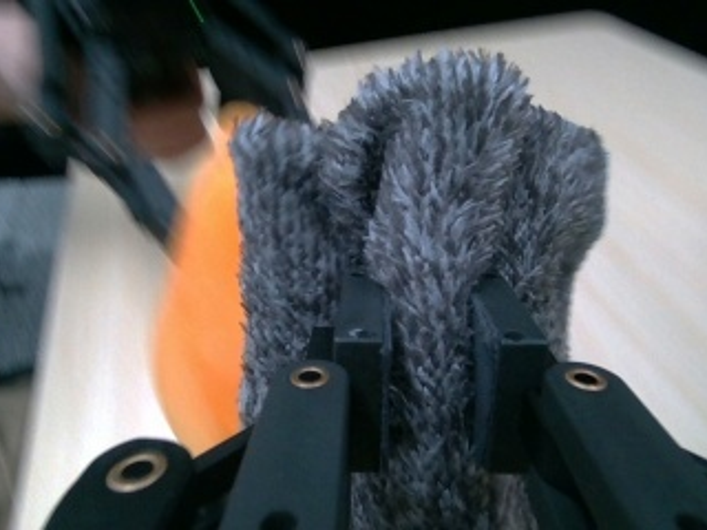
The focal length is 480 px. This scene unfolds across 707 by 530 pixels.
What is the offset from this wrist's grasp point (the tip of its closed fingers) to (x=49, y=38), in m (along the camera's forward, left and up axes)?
(0.068, 0.125, 0.092)

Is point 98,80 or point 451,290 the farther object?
point 98,80

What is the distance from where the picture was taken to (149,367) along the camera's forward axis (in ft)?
0.791

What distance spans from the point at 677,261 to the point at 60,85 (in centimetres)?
32.0

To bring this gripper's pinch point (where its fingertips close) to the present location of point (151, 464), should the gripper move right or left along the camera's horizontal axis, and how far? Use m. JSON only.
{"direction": "left", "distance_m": 0.037}

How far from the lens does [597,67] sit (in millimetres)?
485

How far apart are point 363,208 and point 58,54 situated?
162 millimetres

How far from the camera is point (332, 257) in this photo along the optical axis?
8.7 centimetres

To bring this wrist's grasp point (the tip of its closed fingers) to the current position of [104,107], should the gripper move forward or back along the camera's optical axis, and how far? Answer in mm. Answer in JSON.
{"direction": "forward", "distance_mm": 64}

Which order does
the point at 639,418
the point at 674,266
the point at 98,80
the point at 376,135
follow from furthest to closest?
the point at 674,266 → the point at 98,80 → the point at 376,135 → the point at 639,418

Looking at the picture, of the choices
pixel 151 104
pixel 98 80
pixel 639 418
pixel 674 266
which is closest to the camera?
pixel 639 418

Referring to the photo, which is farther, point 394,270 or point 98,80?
point 98,80

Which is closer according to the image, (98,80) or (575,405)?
(575,405)

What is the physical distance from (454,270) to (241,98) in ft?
0.535

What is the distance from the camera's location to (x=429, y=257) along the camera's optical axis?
79 millimetres

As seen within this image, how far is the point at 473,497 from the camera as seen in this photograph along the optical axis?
84 mm

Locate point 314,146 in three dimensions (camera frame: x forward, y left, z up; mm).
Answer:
(79, 6, 19)

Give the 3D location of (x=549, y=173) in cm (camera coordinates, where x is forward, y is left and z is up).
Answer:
(8.6, -3.6, 1.7)

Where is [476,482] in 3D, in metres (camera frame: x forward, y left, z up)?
(0.084, -0.022, -0.039)

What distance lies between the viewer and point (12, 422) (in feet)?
1.073

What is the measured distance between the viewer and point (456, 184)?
0.247 ft

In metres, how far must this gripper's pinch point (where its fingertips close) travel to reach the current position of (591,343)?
0.169

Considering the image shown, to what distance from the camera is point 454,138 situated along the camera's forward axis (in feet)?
0.241

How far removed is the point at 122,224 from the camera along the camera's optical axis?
32.6 centimetres

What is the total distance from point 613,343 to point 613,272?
0.176 feet

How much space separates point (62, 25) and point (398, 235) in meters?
0.180

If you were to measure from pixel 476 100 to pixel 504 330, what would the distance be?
0.115 feet
